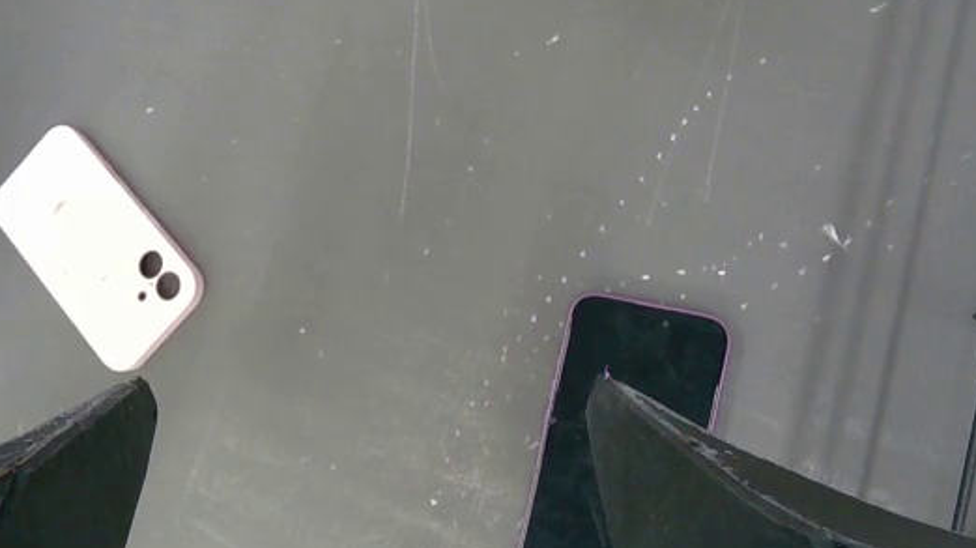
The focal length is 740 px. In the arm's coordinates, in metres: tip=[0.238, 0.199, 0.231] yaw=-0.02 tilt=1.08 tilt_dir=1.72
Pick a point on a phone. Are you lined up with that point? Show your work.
Phone: pixel (100, 253)
Going straight down, the gripper lands at: (513, 416)
Error right in the picture ≈ -0.238 m
Error up in the picture ≈ 0.093 m
Picture right, in the arm's axes = (cos(yaw), sin(yaw)) = (cos(-0.02), sin(-0.02)) = (1.000, -0.020)
Picture up, in the arm's axes = (-sin(yaw), cos(yaw)) = (0.020, 1.000)
Move = error right * picture right + error up * picture up = -0.238 * (1.000, -0.020) + 0.093 * (0.020, 1.000) = (-0.236, 0.098) m
Target = tip + move = (0.238, 0.199) + (-0.236, 0.098) = (0.002, 0.297) m
Length of the move = sqrt((-0.236)^2 + 0.098^2) = 0.256 m
Lined up (within 0.02 m)? 0.256 >= 0.02, so no
